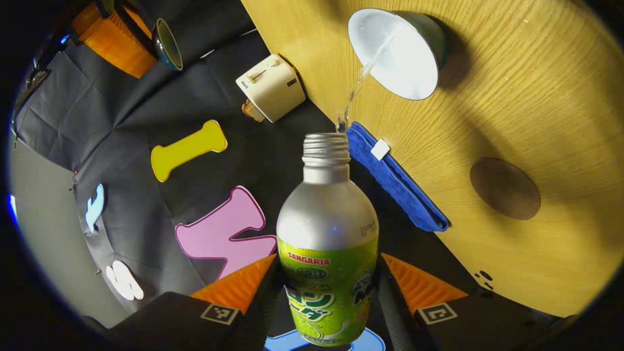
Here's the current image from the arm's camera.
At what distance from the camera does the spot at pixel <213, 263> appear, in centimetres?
Roughly 60 cm.
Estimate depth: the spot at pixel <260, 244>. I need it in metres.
Roughly 0.61 m.
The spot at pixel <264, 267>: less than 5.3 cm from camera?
No.
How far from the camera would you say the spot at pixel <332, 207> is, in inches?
Roughly 4 in.
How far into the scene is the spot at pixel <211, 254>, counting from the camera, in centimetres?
Roughly 61 cm.
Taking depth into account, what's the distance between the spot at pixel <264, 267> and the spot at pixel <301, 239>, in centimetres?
Roughly 4 cm.
